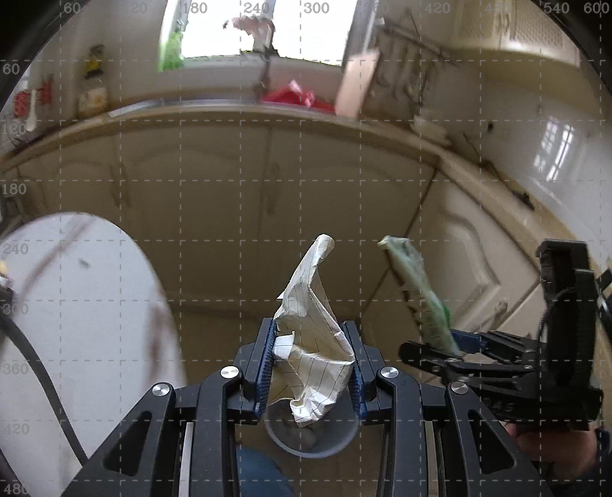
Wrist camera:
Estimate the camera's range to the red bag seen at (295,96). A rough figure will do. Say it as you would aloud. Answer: sixty-three centimetres
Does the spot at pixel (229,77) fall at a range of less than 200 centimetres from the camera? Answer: yes
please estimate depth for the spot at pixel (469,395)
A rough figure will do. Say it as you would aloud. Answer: six centimetres
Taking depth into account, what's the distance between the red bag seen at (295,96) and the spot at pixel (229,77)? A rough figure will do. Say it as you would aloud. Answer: forty-five centimetres
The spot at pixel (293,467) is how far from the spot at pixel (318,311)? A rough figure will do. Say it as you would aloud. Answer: eighty-five centimetres
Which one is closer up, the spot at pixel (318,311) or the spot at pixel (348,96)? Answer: the spot at pixel (318,311)
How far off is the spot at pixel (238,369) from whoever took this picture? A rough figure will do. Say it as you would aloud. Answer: eight centimetres
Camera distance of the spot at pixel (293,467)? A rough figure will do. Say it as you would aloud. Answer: sixty-five centimetres
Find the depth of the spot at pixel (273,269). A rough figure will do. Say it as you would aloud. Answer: eighty-three centimetres
